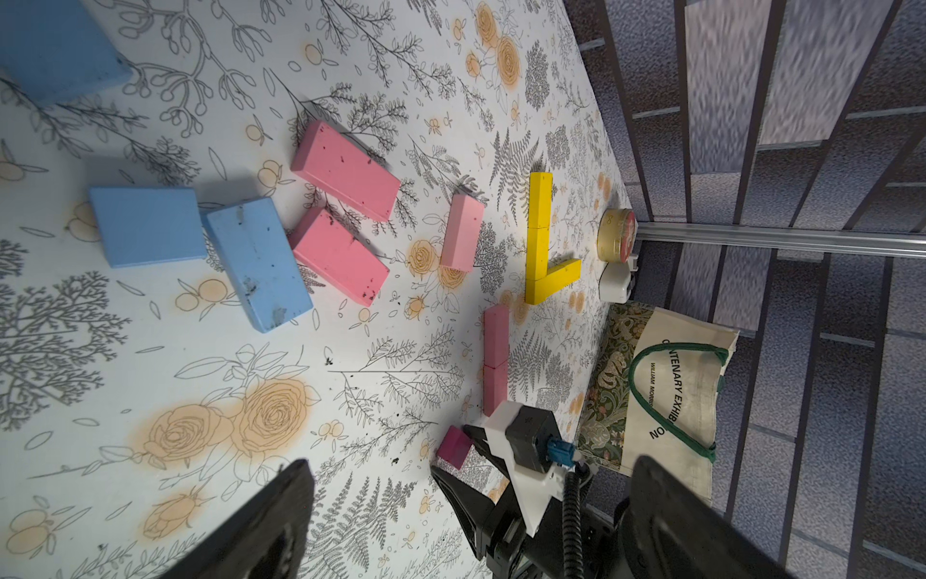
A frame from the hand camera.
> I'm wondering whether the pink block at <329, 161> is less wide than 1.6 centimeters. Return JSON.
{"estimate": false}
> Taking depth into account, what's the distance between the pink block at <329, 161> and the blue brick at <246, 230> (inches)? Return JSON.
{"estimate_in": 2.2}
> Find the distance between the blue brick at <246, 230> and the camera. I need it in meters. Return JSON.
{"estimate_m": 0.155}
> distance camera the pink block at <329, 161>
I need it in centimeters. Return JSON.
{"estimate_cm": 18.1}
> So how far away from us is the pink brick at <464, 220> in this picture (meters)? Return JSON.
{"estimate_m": 0.278}
